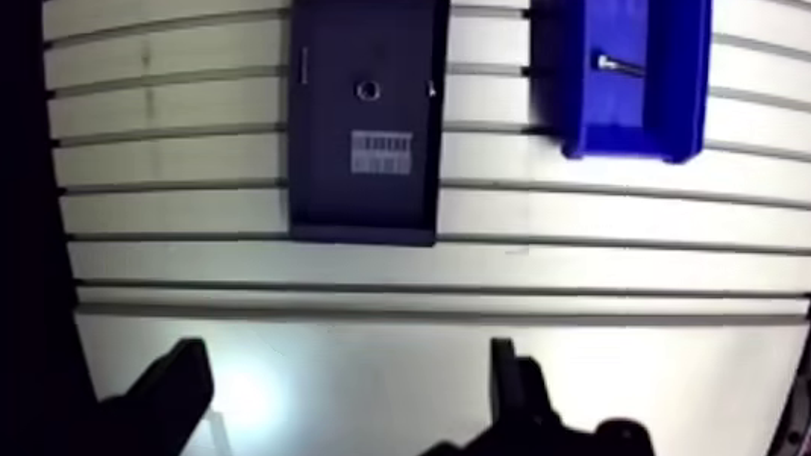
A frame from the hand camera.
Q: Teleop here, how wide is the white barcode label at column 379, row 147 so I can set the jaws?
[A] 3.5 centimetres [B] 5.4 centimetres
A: [A] 3.5 centimetres
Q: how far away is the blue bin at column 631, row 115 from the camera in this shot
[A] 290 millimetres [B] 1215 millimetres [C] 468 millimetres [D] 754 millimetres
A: [C] 468 millimetres
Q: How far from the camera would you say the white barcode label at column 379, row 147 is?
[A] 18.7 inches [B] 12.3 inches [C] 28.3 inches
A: [A] 18.7 inches
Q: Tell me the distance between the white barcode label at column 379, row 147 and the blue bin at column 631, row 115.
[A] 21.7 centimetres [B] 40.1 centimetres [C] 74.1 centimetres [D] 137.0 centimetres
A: [A] 21.7 centimetres
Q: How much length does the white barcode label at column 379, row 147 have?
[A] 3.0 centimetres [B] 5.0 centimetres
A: [B] 5.0 centimetres
